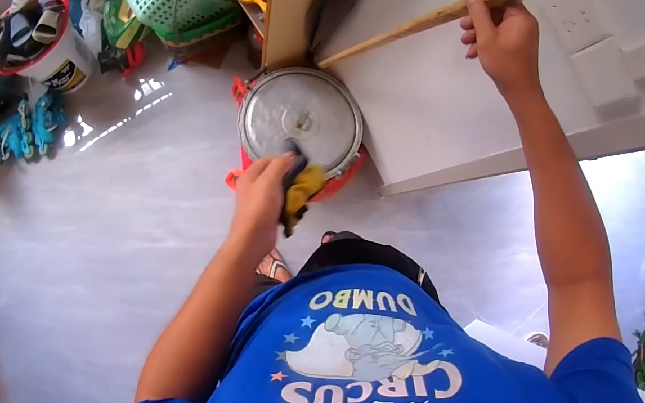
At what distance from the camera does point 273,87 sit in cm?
117.5

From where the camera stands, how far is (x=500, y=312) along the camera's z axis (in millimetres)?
1629

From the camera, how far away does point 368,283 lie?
40.7 centimetres

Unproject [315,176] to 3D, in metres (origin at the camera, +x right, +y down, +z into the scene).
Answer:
(-0.010, -0.036, 0.504)

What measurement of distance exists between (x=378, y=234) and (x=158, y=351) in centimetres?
118.8

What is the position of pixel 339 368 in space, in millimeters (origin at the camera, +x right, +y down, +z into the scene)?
(19, 148, 283)

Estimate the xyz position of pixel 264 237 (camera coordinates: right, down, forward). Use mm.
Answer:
(-67, 43, 401)

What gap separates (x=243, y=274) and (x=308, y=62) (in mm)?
1136

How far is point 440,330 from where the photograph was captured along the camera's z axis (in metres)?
0.333

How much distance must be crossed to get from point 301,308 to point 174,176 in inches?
43.96

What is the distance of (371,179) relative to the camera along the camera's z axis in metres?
1.469

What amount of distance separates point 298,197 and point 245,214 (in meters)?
0.096

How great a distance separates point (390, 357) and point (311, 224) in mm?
1132

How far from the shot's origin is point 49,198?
123.8 cm

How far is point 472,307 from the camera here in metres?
1.577

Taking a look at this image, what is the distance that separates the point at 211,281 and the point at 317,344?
14.3 centimetres

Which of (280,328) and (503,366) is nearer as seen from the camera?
(503,366)

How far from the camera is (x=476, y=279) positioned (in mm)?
1575

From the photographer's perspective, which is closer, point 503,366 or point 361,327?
point 503,366

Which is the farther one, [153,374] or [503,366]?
[153,374]

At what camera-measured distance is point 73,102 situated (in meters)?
1.190
